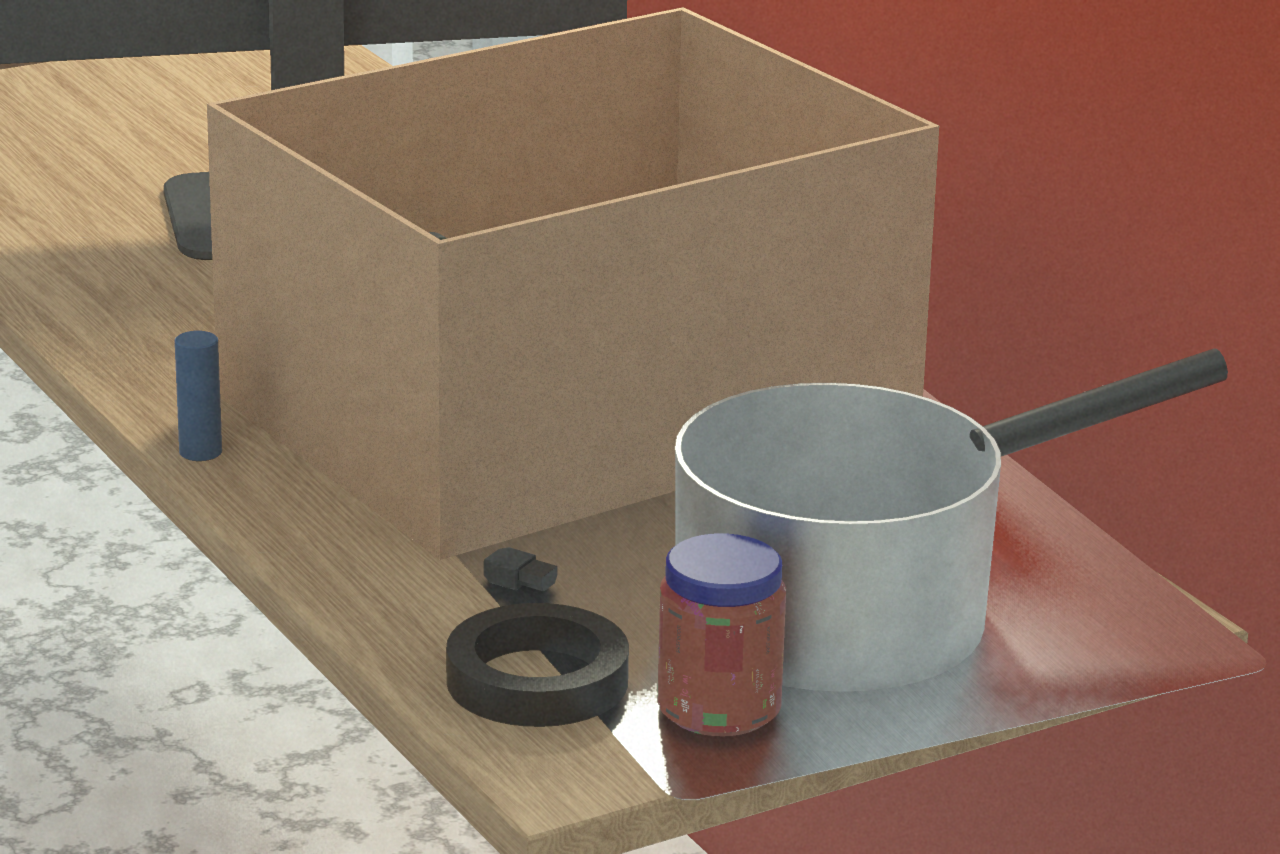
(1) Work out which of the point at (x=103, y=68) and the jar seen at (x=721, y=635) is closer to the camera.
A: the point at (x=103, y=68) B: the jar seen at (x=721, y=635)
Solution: B: the jar seen at (x=721, y=635)
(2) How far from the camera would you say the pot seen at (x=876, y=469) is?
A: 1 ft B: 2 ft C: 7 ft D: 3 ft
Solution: C: 7 ft
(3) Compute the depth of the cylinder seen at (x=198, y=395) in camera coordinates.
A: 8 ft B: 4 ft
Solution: A: 8 ft
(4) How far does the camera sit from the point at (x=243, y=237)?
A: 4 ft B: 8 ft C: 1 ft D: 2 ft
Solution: B: 8 ft
